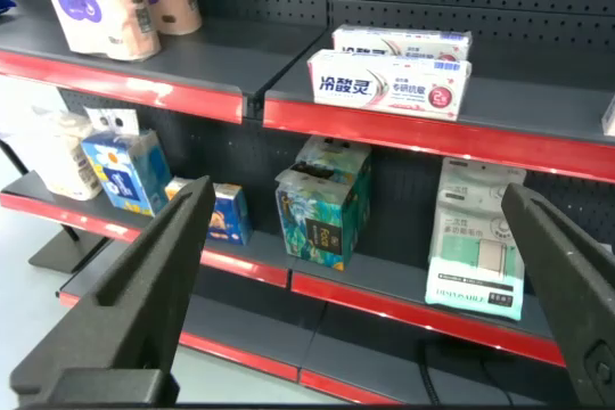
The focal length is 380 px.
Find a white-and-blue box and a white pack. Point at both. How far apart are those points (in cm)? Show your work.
White-and-blue box: at (126, 160), depth: about 79.1 cm
White pack: at (372, 40), depth: about 53.2 cm
Offset across the image: about 51.0 cm
Depth offset = 79.1 - 53.2 = 25.9 cm
Straight-line distance = sqrt(offset across the image^2 + depth offset^2) = sqrt(51.0^2 + 25.9^2) = 57.2 cm
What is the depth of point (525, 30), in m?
0.622
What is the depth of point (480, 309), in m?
0.680
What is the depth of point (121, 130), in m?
0.832
